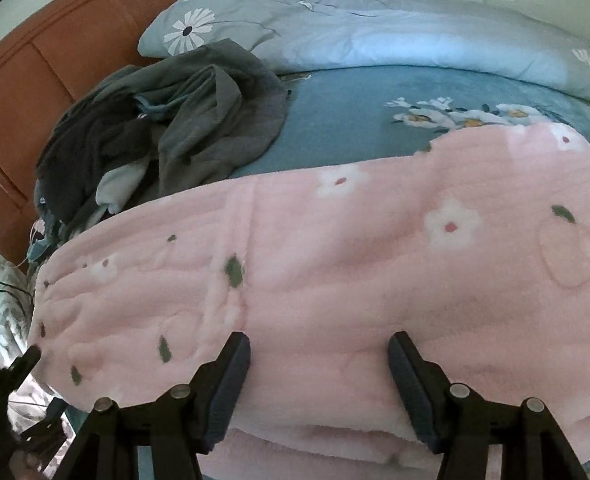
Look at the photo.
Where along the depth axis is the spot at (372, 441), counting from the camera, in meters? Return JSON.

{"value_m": 0.085}

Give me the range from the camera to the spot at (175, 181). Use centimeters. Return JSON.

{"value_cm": 27.5}

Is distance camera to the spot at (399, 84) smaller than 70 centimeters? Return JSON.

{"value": true}

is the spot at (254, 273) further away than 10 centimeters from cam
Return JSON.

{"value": true}

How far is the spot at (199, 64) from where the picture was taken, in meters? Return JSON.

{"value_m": 0.286}

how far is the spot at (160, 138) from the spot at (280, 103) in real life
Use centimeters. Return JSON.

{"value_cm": 15.7}

